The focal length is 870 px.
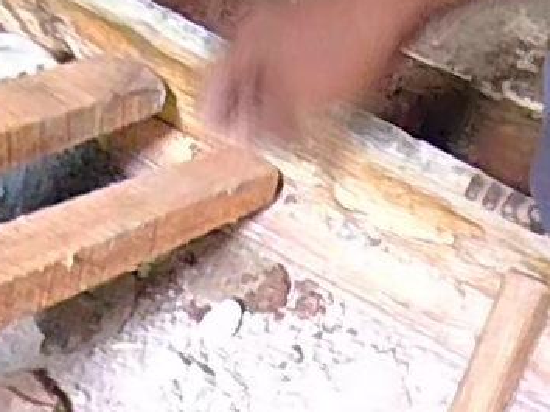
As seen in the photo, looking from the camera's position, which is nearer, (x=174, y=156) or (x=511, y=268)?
(x=511, y=268)

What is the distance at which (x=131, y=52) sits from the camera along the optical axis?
2.335ft

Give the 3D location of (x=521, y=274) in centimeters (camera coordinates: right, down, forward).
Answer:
(17.5, 4.8, 60.0)

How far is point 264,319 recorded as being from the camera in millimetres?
729

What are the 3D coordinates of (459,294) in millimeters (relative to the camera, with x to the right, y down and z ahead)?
(147, 71, 680)

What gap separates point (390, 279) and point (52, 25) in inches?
14.12

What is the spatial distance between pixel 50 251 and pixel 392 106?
0.43 m

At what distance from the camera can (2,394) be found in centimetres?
68.8

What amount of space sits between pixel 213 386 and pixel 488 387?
0.773 ft

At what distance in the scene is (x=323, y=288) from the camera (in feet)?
2.38

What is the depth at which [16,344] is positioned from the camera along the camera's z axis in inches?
28.61

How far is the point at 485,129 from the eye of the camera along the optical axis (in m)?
0.84

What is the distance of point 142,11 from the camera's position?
66.7cm

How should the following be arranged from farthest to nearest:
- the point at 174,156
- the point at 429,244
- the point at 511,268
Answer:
the point at 174,156
the point at 429,244
the point at 511,268

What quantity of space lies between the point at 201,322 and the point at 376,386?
15.7 cm

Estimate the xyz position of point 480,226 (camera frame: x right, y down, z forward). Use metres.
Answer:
(0.143, 0.014, 0.592)

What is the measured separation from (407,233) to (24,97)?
29.6cm

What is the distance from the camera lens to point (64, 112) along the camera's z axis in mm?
624

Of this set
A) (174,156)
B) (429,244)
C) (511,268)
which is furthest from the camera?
(174,156)

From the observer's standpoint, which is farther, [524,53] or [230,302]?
[524,53]

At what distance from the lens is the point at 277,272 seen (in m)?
0.75

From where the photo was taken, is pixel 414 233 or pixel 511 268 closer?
pixel 511 268

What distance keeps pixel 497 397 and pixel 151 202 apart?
275mm
